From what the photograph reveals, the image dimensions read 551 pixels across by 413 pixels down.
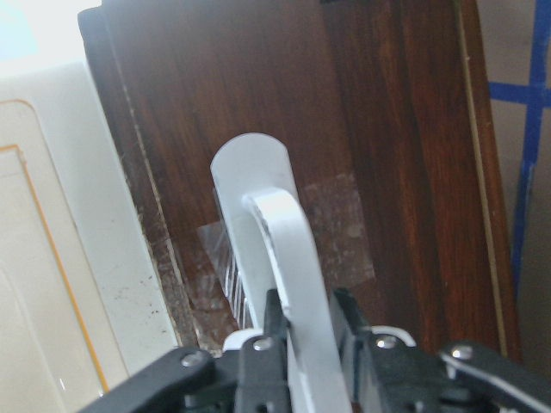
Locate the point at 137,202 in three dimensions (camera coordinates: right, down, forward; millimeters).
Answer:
(-73, -1, 203)

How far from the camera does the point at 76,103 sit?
193 mm

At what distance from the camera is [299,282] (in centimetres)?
14.0

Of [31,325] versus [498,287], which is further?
[498,287]

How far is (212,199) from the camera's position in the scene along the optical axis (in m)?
0.207

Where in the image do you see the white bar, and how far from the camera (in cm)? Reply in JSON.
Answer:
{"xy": [287, 249], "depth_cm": 14.1}

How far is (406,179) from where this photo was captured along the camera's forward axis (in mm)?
229

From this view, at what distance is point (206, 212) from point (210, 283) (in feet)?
0.124

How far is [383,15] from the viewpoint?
8.20 inches

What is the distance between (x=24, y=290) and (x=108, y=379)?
6.3 cm

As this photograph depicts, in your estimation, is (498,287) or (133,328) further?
(498,287)

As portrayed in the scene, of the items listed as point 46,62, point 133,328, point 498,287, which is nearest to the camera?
point 46,62

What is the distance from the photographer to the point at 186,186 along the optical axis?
205 mm

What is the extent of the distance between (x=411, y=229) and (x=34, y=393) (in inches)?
8.72

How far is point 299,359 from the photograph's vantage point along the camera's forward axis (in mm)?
138

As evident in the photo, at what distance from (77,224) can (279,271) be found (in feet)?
0.393

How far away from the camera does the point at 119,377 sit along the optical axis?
215mm

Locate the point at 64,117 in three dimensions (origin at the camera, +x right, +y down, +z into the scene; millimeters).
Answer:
(-105, -42, 194)
